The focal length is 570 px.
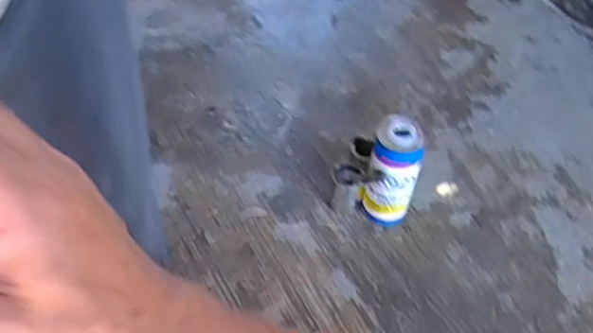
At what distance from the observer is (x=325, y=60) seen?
4.467 ft

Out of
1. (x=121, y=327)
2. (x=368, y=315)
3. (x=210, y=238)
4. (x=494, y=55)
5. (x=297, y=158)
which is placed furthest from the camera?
(x=494, y=55)

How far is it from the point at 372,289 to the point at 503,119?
1.714 ft

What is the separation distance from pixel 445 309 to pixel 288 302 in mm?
261

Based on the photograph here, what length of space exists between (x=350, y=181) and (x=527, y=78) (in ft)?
1.889

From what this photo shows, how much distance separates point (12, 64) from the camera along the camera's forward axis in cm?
36.8

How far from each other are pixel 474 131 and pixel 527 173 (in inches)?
5.77

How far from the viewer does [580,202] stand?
1.096 meters

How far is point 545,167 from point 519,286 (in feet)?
0.953

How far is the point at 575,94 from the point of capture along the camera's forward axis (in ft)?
4.248

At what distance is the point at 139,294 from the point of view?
9.05 inches

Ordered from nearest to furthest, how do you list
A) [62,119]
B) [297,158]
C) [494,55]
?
1. [62,119]
2. [297,158]
3. [494,55]

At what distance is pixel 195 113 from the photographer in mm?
1216

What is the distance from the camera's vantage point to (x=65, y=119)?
0.408m

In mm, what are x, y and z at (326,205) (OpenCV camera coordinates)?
(56, 74, 1069)

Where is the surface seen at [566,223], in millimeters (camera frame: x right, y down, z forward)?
(504, 107, 1062)

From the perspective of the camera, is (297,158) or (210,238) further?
(297,158)

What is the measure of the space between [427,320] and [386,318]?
67 millimetres

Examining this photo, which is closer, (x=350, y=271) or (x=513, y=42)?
(x=350, y=271)

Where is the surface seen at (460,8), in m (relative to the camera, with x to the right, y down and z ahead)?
(0.439, -0.421, 1.518)

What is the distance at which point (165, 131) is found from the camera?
116.6cm

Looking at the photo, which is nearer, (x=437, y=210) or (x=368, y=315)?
(x=368, y=315)

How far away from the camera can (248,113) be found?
122.2 centimetres
